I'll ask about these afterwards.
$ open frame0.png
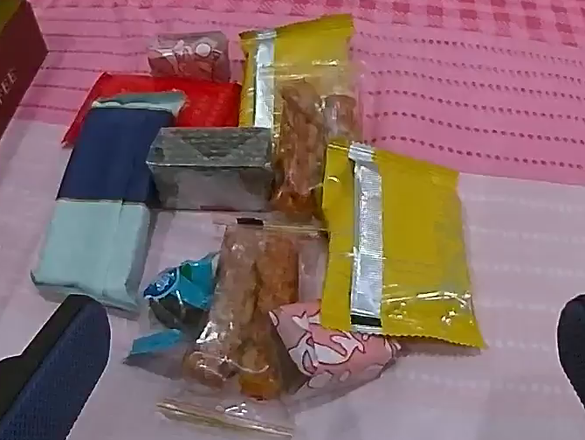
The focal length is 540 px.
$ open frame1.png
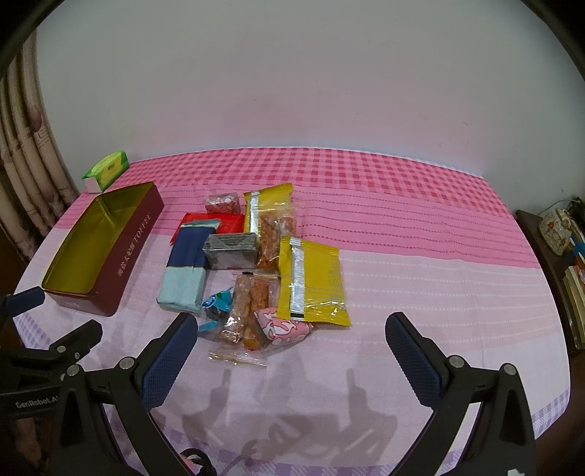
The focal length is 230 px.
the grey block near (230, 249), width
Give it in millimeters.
About 40 millimetres, judging by the image.
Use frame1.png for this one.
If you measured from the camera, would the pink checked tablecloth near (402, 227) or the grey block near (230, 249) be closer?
Closer: the grey block
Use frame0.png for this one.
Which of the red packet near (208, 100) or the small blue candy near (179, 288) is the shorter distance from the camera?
The small blue candy, I think.
